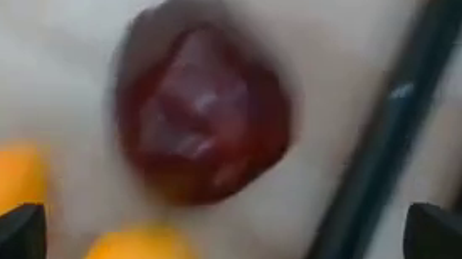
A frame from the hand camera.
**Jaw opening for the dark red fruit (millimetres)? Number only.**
69

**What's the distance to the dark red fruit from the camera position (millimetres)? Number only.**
192

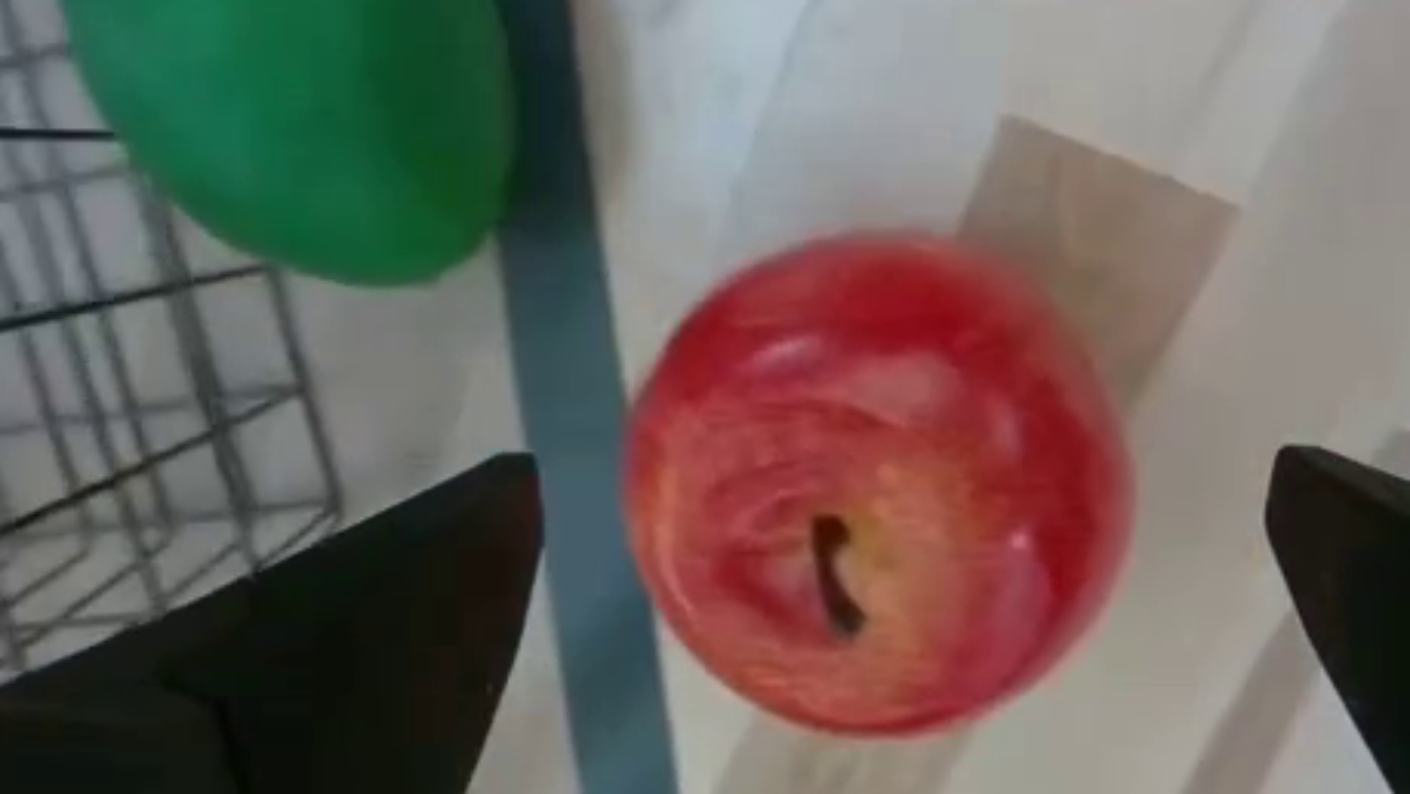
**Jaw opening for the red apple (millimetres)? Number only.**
73

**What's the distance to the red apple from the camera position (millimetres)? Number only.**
136

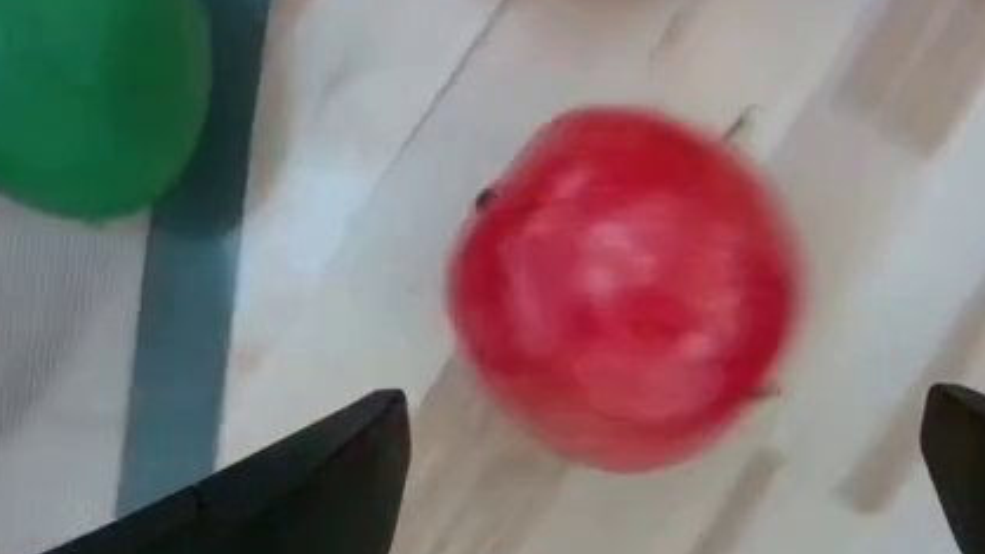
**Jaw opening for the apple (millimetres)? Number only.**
68

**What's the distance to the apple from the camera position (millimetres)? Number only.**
142

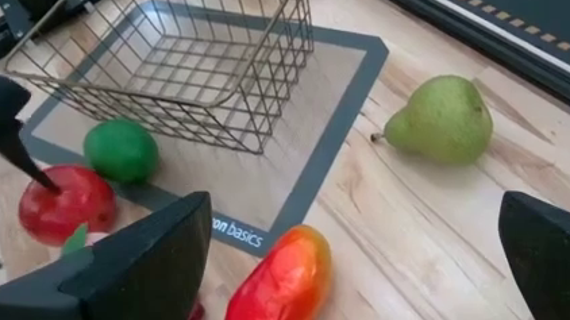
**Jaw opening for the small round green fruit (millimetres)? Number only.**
74

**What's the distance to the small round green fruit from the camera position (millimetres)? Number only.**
434

